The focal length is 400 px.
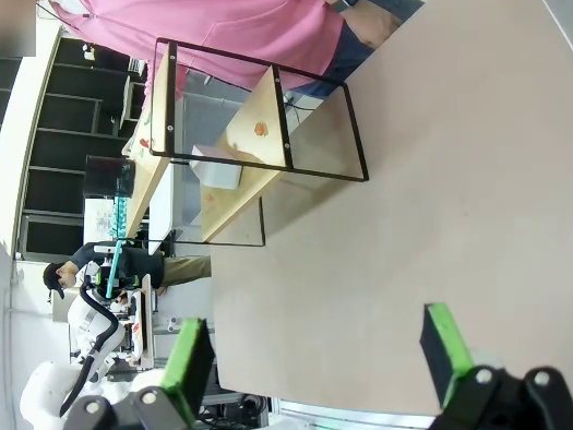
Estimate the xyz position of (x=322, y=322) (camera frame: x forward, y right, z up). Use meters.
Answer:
(0.745, 0.070, -0.206)

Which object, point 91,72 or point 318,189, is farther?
point 91,72

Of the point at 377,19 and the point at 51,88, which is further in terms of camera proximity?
the point at 51,88

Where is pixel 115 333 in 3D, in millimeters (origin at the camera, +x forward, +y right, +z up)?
(971, -457, -321)

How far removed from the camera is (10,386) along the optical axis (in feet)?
10.712

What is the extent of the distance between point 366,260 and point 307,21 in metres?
0.428

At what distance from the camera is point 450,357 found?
3.88 inches

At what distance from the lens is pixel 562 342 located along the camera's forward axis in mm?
341

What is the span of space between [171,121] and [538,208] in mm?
459

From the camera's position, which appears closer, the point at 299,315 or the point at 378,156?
the point at 378,156

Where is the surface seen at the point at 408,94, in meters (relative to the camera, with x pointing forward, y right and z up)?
(0.578, 0.190, 0.185)

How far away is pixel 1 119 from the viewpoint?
3.643 m

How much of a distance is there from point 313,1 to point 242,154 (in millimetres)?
300

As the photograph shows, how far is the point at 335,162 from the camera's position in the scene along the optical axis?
73.5cm

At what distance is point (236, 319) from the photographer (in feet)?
3.660

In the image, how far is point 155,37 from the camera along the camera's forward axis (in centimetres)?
64.4

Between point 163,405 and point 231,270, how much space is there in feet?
3.667

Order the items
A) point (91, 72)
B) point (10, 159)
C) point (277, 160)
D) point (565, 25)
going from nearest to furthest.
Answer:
point (277, 160), point (565, 25), point (10, 159), point (91, 72)

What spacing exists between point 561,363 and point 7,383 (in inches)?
185.10

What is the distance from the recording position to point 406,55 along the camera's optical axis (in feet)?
1.925

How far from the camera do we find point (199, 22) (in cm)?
61.8

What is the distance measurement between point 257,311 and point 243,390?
238 millimetres

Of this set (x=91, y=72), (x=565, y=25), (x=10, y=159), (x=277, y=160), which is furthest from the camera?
(x=91, y=72)
